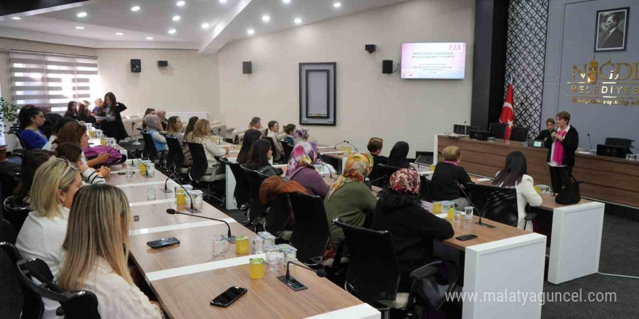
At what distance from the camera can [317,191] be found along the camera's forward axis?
13.7 feet

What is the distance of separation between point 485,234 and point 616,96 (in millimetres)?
6556

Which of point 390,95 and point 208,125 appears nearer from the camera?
point 208,125

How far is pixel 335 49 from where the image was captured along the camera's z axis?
38.9 ft

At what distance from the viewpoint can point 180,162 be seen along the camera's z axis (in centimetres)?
707

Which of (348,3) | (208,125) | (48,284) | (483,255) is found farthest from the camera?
(348,3)

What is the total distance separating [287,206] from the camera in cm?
399

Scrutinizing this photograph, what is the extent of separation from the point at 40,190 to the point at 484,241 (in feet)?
8.76

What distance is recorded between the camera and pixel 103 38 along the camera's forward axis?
46.6 feet

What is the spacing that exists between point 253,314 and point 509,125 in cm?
858

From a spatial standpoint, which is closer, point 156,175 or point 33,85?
point 156,175

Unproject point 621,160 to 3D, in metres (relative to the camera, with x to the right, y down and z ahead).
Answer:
(4.10, 0.01, 6.63)

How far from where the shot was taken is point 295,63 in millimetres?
12609

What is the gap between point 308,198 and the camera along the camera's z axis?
3.47 meters

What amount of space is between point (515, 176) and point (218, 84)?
12406mm

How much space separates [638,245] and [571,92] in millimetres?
4263

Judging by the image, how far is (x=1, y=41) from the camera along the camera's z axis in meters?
11.6

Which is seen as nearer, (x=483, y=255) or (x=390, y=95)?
(x=483, y=255)

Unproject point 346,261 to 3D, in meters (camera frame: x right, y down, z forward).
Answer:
(0.19, 0.74, 3.55)

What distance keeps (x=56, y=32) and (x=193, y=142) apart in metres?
8.60

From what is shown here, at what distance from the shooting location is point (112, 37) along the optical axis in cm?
1386

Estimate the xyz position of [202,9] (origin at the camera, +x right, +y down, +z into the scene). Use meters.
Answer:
(-2.43, -3.11, 10.12)

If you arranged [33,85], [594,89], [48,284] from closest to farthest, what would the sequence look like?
[48,284] < [594,89] < [33,85]
